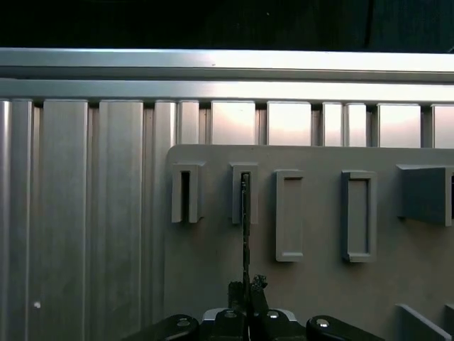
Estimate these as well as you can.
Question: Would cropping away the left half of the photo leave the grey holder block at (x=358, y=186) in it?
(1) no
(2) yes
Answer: (2)

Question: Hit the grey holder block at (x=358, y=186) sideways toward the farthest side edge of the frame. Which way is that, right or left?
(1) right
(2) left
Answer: (2)

